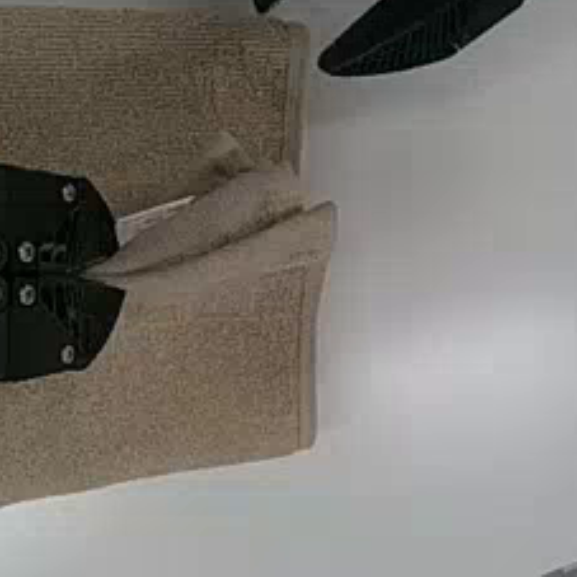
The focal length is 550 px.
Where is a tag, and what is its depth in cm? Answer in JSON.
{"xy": [133, 224], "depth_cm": 23.7}
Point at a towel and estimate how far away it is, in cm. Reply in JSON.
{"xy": [87, 92], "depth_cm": 22.5}
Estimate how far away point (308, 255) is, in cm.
25.4
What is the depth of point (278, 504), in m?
0.35
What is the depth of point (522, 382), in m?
0.37
